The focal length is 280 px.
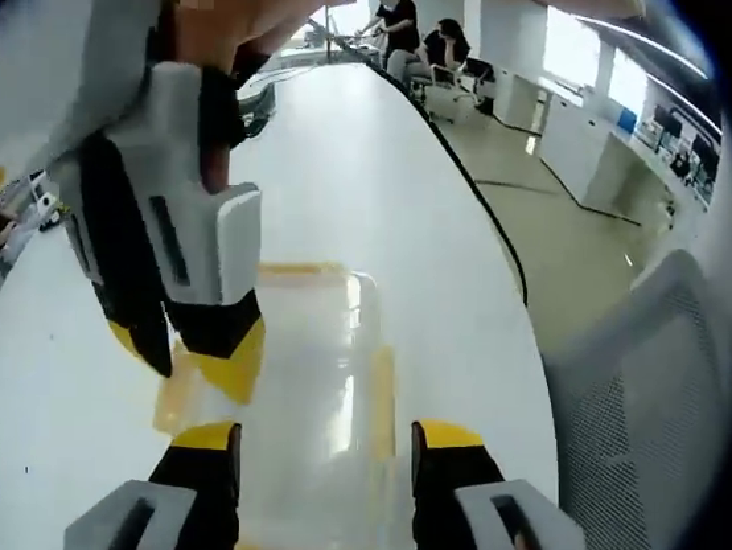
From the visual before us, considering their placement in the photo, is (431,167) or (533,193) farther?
(533,193)

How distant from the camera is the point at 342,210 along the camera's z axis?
1.090ft

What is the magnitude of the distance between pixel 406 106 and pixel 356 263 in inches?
21.85

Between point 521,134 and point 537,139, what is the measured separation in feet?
0.719

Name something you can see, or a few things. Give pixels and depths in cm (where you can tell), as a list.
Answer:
- clear container (305,410)
- white desk (385,172): 39.1 cm

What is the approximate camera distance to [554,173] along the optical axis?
206.6cm

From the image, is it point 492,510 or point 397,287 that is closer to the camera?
point 492,510

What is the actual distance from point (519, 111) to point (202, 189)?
3.699 metres

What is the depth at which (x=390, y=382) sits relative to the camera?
0.660ft

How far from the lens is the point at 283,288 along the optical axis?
0.258m

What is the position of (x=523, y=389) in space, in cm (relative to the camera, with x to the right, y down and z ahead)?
(13.4, 9.1, 19.2)

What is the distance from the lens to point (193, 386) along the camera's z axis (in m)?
0.191

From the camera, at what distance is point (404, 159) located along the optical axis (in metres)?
0.419

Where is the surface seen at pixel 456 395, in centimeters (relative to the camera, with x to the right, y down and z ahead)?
(7.1, 9.1, 19.3)

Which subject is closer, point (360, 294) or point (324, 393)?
point (324, 393)

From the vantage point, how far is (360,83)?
803 millimetres

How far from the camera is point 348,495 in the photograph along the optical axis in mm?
146

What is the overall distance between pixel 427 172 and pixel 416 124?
0.214m
